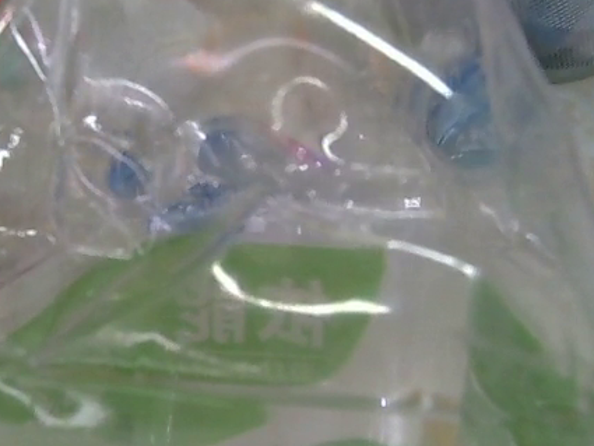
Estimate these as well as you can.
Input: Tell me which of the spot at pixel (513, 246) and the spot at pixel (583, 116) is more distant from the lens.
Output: the spot at pixel (583, 116)
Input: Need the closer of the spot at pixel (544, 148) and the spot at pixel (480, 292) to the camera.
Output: the spot at pixel (480, 292)
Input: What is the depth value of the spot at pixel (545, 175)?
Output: 371 millimeters
